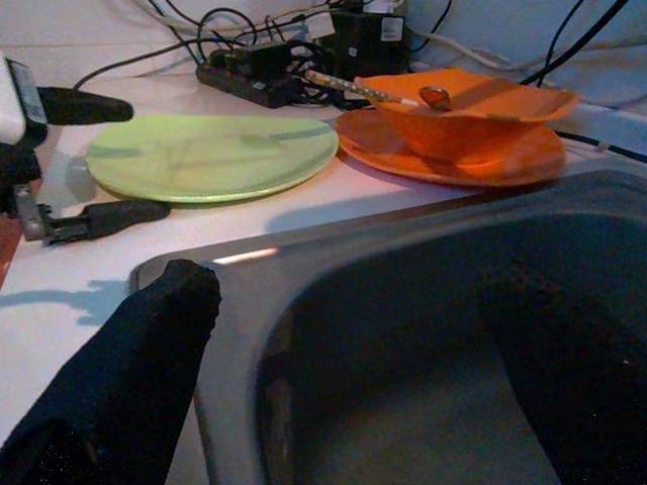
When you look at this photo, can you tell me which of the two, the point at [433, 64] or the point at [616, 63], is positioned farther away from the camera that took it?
the point at [433, 64]

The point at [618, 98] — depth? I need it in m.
0.410 metres

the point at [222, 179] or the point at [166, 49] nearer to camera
the point at [222, 179]

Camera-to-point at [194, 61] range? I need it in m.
0.741 metres

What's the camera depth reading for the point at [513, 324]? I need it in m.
0.086 metres

